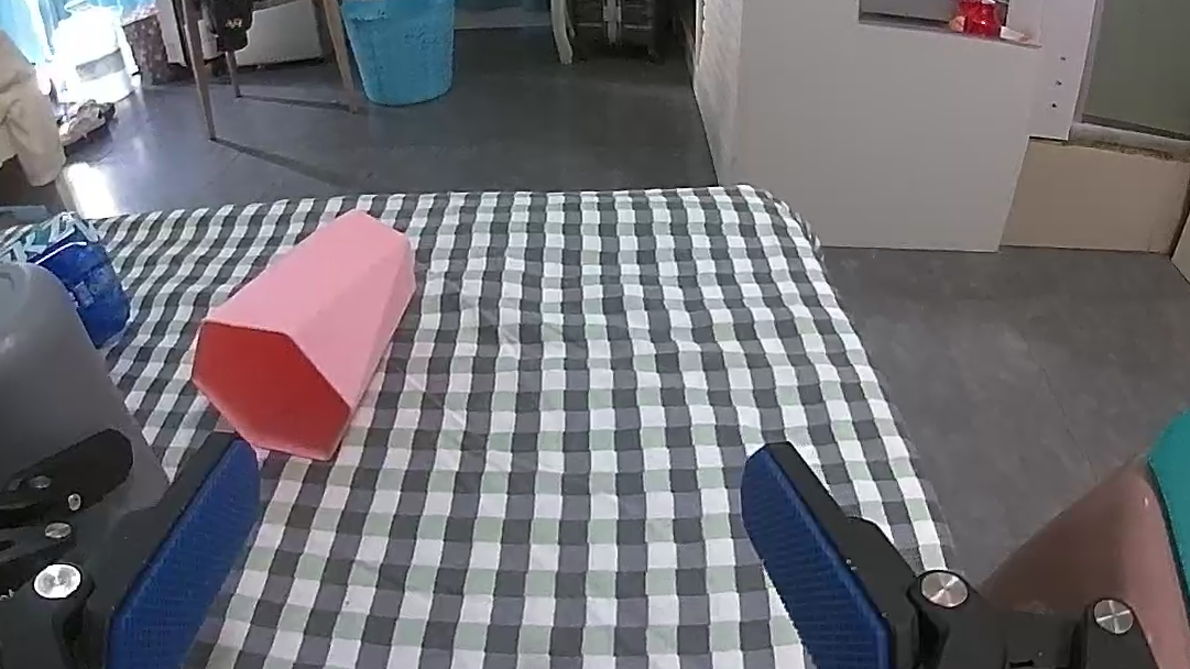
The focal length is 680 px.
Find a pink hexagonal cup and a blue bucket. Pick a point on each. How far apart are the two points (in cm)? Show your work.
Pink hexagonal cup: pixel (285, 361), depth ≈ 21.9 cm
Blue bucket: pixel (402, 37), depth ≈ 188.1 cm
Gap across the image ≈ 71.1 cm
Depth gap = 188.1 - 21.9 = 166.2 cm
Total distance = √(gap across the image² + depth gap²) = √(71.1² + 166.2²) = 180.8 cm
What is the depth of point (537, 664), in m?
0.172
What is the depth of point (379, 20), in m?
1.845
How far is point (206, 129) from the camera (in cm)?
203.7
